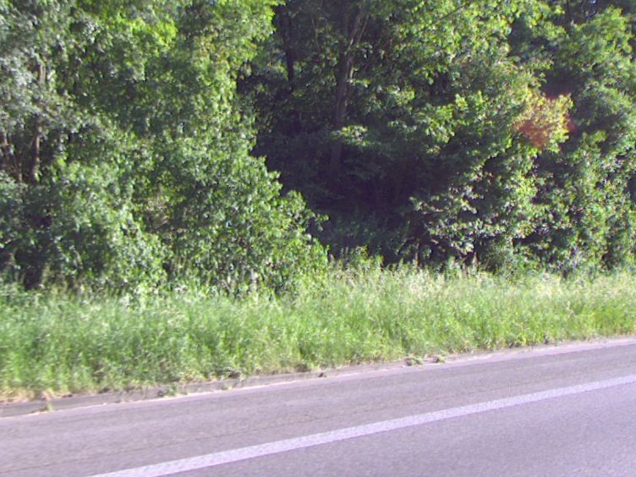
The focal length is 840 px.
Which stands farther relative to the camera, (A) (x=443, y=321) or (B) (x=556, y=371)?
(A) (x=443, y=321)

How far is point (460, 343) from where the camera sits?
606 inches

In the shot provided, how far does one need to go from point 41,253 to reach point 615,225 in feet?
72.5

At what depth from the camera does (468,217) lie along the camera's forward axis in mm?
22361

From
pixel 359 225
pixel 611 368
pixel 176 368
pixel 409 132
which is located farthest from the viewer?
pixel 409 132

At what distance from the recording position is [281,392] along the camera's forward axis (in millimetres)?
9957

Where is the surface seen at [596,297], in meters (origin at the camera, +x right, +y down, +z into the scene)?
(6.33, 1.34, 20.86)

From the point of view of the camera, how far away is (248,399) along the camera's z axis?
9.37 meters

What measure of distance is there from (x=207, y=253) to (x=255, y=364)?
4.52 metres

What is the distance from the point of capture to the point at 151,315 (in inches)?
440

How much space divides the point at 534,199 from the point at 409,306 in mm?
11487

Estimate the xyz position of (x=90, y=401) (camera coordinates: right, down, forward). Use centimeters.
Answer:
(-256, 177, 917)

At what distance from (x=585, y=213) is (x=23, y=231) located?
2002cm

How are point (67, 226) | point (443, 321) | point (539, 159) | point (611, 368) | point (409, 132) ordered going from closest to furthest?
point (67, 226) < point (611, 368) < point (443, 321) < point (409, 132) < point (539, 159)

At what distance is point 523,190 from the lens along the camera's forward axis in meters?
24.3

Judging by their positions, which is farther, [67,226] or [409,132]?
[409,132]

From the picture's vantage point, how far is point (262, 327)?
1207cm

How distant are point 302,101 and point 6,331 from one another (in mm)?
19685

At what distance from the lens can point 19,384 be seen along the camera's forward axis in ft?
28.7

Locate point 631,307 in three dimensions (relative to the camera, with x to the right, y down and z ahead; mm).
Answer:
(7272, 1588, 21359)

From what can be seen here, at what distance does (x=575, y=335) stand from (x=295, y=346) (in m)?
8.55

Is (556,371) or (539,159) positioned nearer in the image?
(556,371)

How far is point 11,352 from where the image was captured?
904cm
